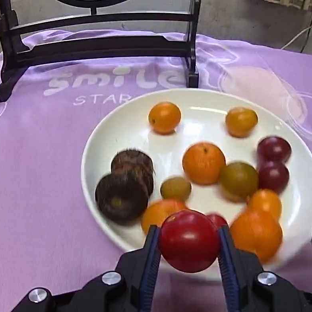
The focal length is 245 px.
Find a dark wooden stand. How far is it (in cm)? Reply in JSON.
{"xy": [96, 42], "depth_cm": 36.9}
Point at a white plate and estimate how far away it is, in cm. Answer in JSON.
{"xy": [303, 145], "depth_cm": 28.0}
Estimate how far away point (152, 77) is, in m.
0.39
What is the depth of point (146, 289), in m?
0.08
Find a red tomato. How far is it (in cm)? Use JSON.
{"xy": [190, 241], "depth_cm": 10.4}
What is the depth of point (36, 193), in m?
0.23
